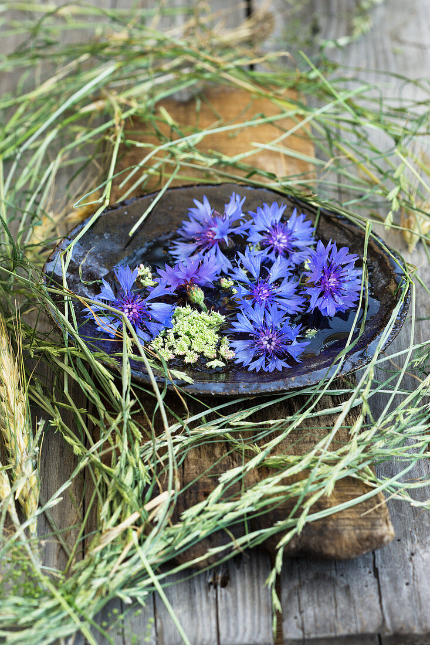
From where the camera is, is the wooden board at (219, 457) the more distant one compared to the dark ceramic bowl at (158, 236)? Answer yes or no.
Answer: No
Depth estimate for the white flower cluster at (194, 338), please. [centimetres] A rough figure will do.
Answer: 49
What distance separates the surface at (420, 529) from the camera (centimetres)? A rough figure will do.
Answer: 47
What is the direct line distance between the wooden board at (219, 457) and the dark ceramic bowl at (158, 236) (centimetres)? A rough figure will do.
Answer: 15
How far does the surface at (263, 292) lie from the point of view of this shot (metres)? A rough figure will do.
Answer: 0.50
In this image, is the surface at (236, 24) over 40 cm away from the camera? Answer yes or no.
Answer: Yes
